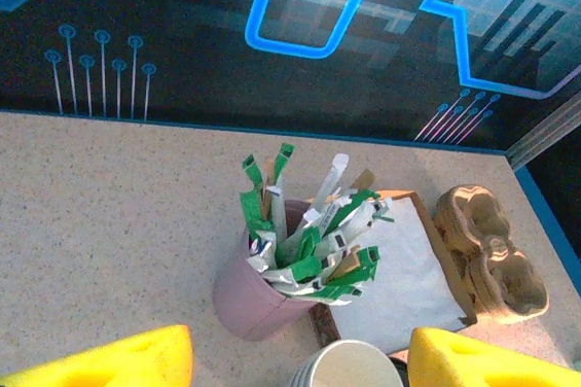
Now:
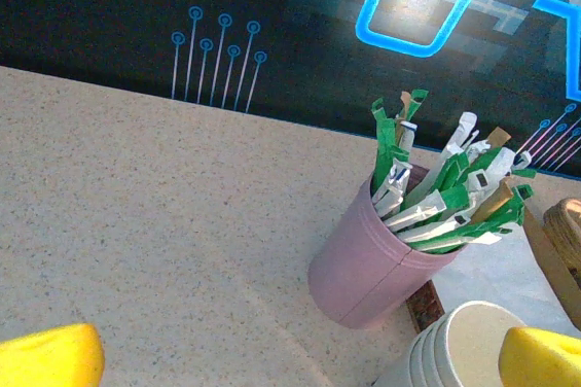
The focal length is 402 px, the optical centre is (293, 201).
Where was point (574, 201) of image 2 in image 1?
[462, 188]
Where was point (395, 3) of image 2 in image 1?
[282, 12]
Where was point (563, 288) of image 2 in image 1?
[446, 274]
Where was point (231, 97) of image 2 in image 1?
[126, 107]
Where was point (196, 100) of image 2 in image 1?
[88, 113]
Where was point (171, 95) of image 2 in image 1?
[58, 110]
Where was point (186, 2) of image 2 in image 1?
[54, 21]
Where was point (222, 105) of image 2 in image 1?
[118, 116]
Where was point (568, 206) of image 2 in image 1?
[456, 194]
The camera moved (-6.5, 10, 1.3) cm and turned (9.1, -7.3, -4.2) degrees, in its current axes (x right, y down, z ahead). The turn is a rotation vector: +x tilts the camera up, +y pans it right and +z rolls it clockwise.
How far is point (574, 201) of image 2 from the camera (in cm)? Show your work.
Same point in image 1: (462, 188)
Lens distortion: small
Without the rotation = (462, 188) rotated by (-9.1, 7.3, 4.2) degrees = (526, 269)
Parallax in y = 269 - 201 = 68 px
Pixels from centre = 269 - 201 = 68 px
Depth = (focal length * move down - pixels from centre * move ahead) / parallax = (402 * 10 - 68 * 1.3) / 68 = (4020 - 88.4) / 68 = 3931.6 / 68 = 57.8 cm
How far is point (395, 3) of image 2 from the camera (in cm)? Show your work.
Same point in image 1: (282, 12)
Lens distortion: small
Without the rotation = (282, 12) rotated by (-9.1, 7.3, 4.2) degrees = (343, 86)
Parallax in y = 86 - 3 = 83 px
Pixels from centre = 86 - 201 = -115 px
Depth = (focal length * move down - pixels from centre * move ahead) / parallax = (402 * 10 - (-115) * 1.3) / 83 = (4020 - (-149.5)) / 83 = 4169.5 / 83 = 50.2 cm
